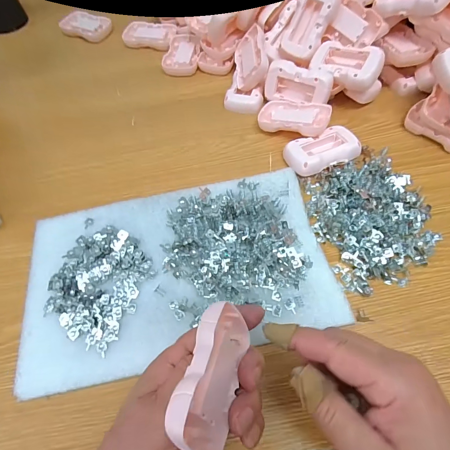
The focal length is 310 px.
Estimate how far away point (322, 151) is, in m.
0.370
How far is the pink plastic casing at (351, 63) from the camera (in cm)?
40.2
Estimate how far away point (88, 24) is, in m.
0.554
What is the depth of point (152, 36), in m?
0.530
